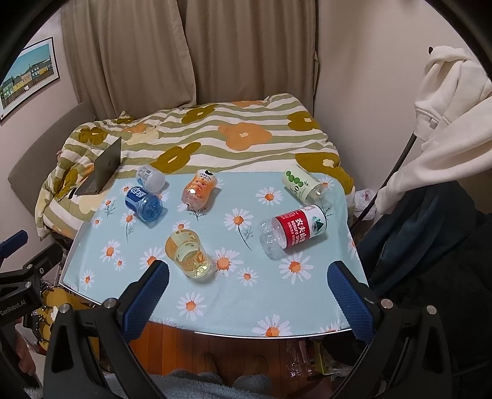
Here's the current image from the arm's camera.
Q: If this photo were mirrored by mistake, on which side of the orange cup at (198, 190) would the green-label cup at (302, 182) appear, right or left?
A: Left
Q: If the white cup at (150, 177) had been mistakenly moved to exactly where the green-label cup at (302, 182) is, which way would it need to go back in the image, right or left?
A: Left
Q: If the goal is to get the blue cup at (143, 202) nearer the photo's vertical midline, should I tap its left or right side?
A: Left
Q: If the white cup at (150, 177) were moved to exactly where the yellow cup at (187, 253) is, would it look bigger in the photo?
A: Yes
